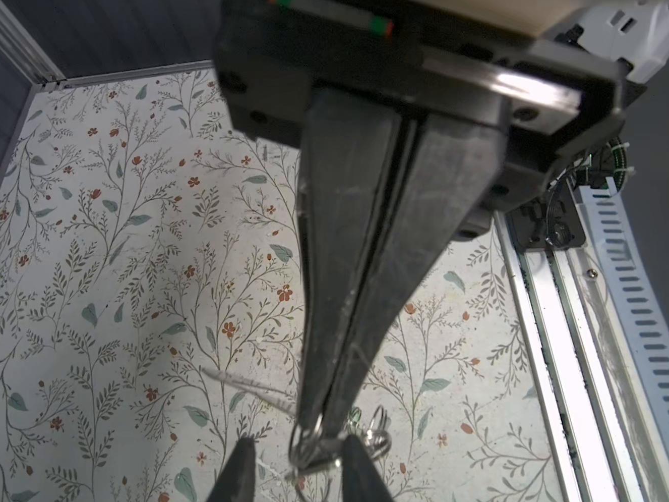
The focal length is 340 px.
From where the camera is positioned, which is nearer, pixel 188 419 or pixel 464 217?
pixel 464 217

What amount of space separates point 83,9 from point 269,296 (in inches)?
21.76

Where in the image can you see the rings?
[312,448]

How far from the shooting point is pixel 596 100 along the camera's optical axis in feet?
0.302

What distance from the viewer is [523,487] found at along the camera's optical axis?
32.0cm

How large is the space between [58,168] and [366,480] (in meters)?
0.619

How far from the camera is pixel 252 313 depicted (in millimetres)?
388

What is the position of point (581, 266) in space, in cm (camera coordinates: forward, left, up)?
(39.7, -26.0, -1.6)

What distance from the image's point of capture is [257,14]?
0.078 meters

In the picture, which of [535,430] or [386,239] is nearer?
[386,239]

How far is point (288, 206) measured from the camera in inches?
17.38

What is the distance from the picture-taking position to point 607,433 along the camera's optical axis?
338mm

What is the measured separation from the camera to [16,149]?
1.645 ft

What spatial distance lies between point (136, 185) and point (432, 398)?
461 mm

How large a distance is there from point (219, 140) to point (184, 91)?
4.81 inches

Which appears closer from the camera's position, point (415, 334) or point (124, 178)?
point (415, 334)

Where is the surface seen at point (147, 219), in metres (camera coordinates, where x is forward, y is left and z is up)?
(0.441, 0.259, 0.040)

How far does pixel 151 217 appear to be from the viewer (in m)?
0.443
